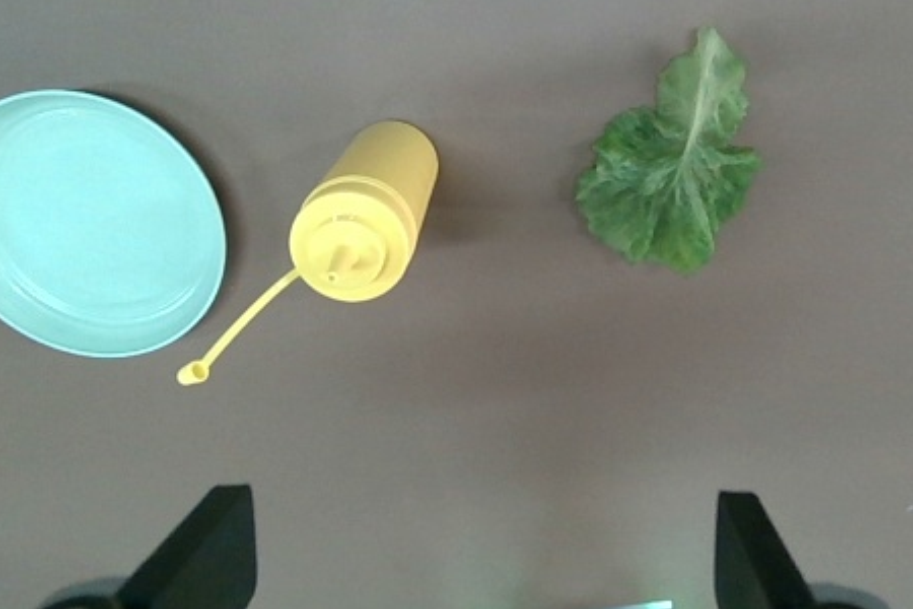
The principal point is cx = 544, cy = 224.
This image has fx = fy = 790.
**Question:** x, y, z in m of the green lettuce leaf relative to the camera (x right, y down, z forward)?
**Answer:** (0.089, -0.037, 0.544)

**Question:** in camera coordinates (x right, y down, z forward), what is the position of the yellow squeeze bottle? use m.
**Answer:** (-0.091, -0.005, 0.398)

